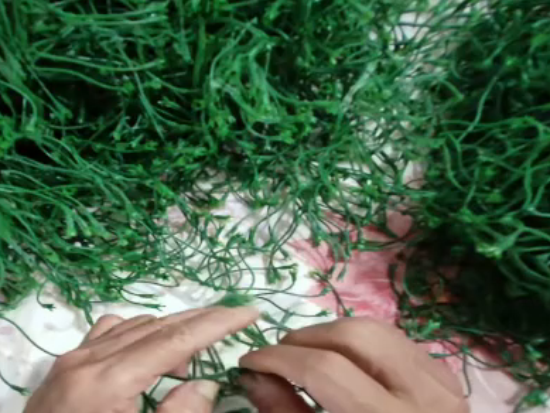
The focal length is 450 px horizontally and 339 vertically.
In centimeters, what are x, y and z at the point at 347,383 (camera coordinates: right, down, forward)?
(2.5, 7.8, 14.5)

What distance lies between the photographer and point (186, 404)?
14.8 centimetres

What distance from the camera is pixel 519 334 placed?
0.958ft

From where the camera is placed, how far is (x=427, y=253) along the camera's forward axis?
0.339 metres

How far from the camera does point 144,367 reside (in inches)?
5.45

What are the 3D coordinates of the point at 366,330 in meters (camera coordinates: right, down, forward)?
(0.033, 0.059, 0.163)

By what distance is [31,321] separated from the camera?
255 millimetres

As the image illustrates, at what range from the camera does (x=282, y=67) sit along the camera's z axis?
1.045 ft

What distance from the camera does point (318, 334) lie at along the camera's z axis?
167mm

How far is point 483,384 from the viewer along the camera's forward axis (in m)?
0.285

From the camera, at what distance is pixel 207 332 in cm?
15.6
